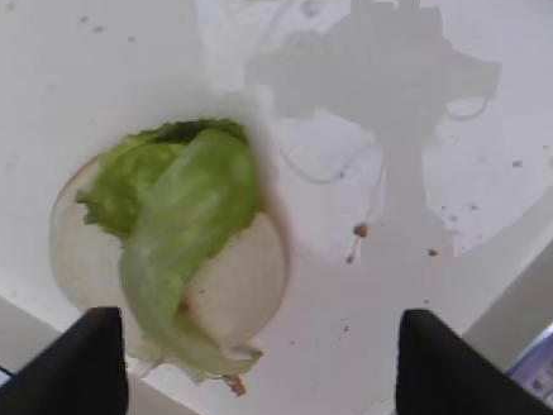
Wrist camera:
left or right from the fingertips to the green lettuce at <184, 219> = left
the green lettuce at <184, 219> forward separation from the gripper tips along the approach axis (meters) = 0.089
